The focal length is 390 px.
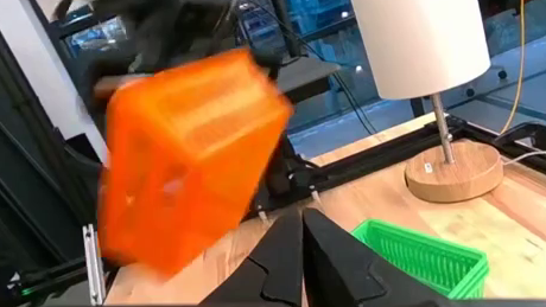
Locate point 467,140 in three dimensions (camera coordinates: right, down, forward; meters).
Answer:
(0.372, -0.025, 0.745)

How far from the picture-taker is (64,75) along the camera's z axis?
3412 millimetres

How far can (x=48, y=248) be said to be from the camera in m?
2.733

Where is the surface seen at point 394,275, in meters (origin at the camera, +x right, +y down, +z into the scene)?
(0.021, 0.021, 0.067)

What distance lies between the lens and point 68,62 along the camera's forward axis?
3.488m

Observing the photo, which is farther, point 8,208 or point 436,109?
point 8,208

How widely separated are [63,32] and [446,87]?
3723 mm

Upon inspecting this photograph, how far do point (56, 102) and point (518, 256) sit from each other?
379.9cm

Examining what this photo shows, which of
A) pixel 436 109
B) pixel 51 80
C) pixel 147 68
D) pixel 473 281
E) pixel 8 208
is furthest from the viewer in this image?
pixel 51 80

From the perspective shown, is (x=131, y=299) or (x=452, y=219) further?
(x=131, y=299)

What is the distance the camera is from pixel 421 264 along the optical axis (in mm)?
425

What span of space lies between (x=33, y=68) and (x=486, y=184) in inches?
148.70

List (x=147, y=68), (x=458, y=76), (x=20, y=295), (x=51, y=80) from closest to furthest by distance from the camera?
(x=147, y=68)
(x=458, y=76)
(x=20, y=295)
(x=51, y=80)

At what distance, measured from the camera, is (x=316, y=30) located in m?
3.544

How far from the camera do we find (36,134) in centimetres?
67.5

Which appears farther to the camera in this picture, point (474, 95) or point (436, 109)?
point (474, 95)

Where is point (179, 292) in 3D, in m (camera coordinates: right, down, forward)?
(-0.151, 0.225, 0.618)

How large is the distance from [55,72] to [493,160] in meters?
3.685

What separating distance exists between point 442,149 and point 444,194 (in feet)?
0.407

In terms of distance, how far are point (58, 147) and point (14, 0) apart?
131.73 inches

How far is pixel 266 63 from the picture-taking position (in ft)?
1.078

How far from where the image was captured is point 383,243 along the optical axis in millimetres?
463

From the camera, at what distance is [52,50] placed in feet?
11.102
